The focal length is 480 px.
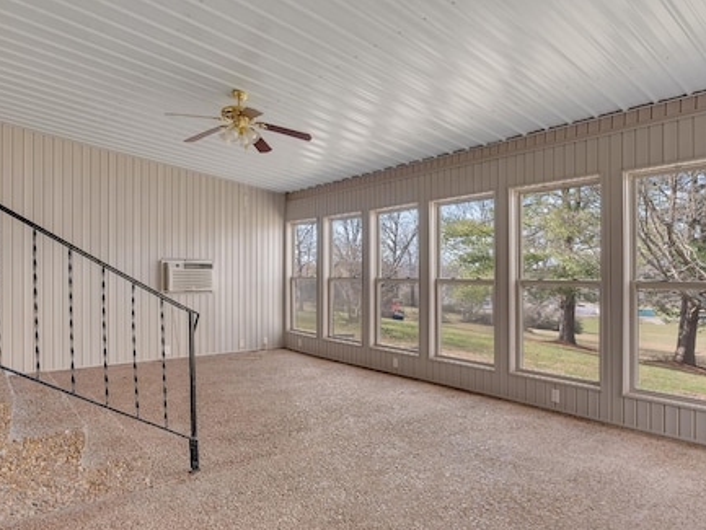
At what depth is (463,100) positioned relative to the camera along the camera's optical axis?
3959 mm

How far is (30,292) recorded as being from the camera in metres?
5.97

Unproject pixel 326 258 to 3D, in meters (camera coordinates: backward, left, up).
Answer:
(-7.46, 0.38, 0.09)

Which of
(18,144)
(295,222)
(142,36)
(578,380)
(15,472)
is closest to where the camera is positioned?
(15,472)

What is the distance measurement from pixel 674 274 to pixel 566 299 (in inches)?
37.3

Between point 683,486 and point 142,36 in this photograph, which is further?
point 142,36

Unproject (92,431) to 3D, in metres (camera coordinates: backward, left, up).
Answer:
(-3.13, 1.64, -1.06)

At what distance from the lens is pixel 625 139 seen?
3978 millimetres

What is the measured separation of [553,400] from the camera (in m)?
4.41

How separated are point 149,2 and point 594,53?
8.95 feet

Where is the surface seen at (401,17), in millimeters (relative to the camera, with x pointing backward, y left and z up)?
(-2828, -292, 1429)

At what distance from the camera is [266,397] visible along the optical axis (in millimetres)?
5011

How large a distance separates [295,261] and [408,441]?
4.93 meters

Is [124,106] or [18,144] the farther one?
[18,144]

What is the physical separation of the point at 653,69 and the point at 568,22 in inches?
37.6

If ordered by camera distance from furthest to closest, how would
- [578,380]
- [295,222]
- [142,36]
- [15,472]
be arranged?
[295,222] > [578,380] > [142,36] > [15,472]

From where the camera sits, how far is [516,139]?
190 inches

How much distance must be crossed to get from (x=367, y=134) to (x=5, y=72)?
3136 mm

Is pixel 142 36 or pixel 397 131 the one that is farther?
pixel 397 131

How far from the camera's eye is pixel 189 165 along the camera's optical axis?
6863 millimetres

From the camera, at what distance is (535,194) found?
4.79m

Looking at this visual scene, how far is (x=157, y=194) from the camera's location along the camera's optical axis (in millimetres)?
6905

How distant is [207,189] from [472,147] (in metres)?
4.08
